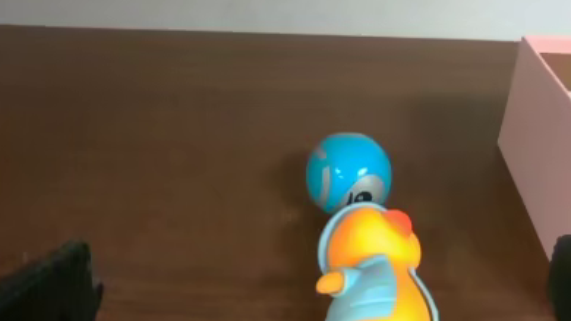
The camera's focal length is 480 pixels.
the duck at (371, 276) forward distance from tips along the gripper's pointing direction = 104 millimeters
the duck at (371, 276) side relative to gripper (left/right) = Right
